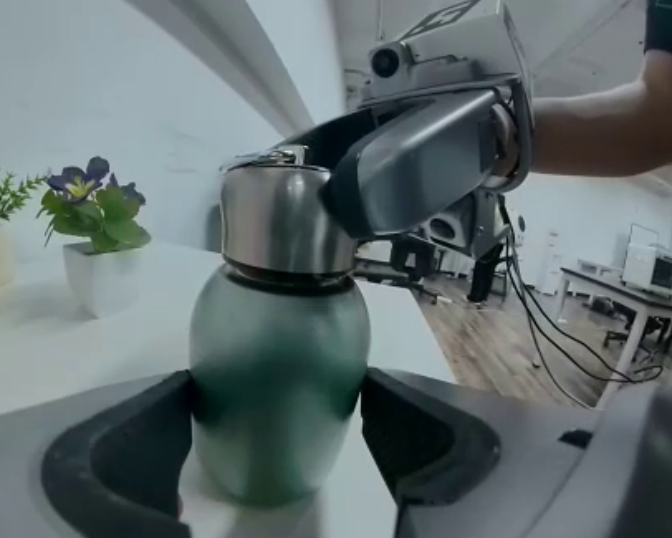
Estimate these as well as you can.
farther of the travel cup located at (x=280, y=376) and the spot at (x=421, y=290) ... the spot at (x=421, y=290)
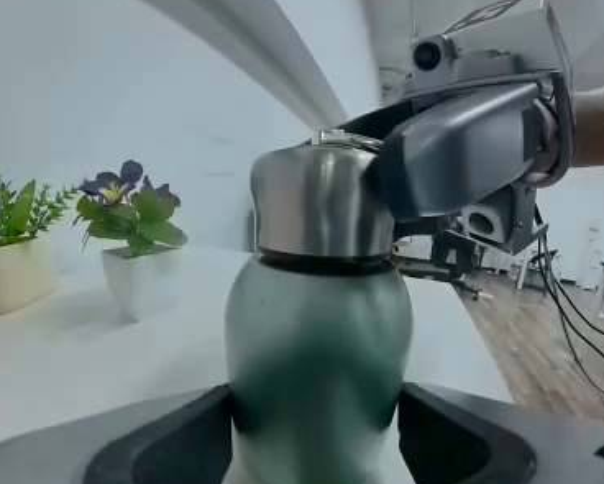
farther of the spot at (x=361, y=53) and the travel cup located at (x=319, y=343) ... the spot at (x=361, y=53)
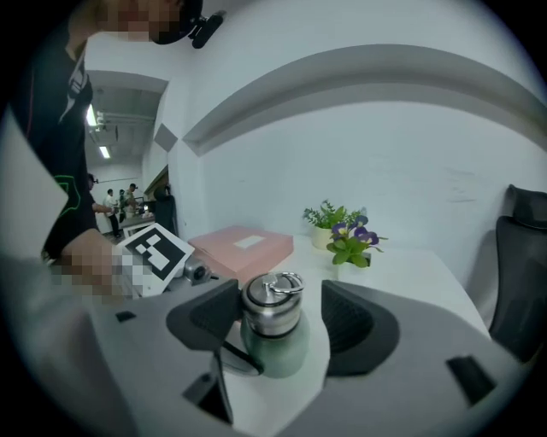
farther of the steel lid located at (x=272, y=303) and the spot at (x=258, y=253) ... the spot at (x=258, y=253)
